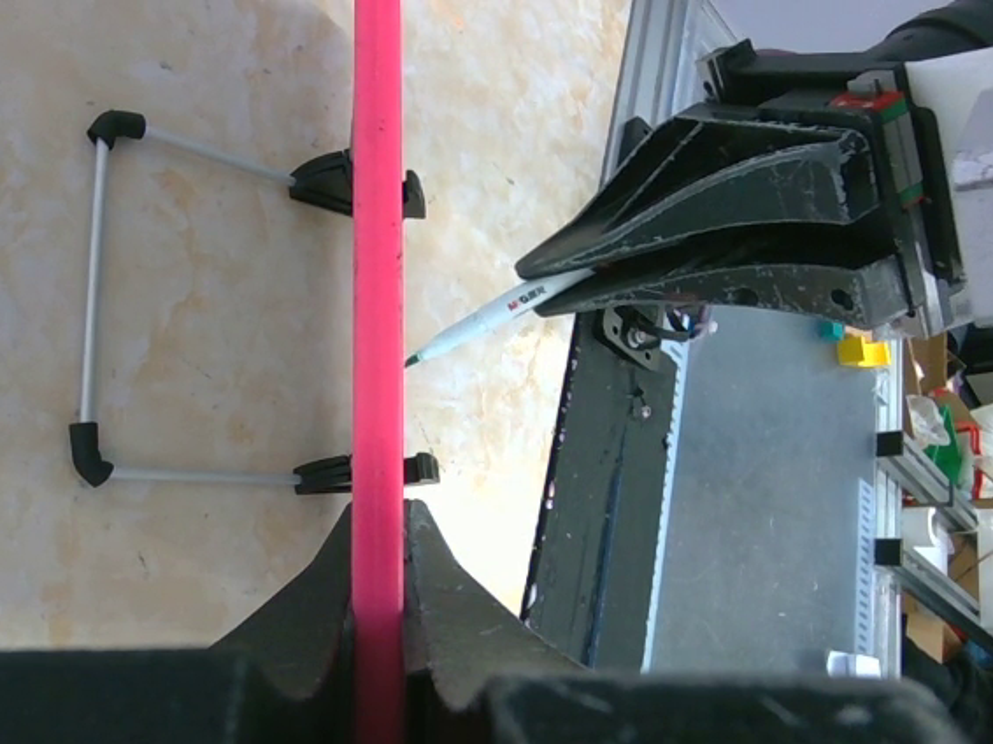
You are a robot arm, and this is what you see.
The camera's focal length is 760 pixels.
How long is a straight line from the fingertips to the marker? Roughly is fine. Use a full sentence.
The gap between the jaw tips and the marker is about 0.16 m.
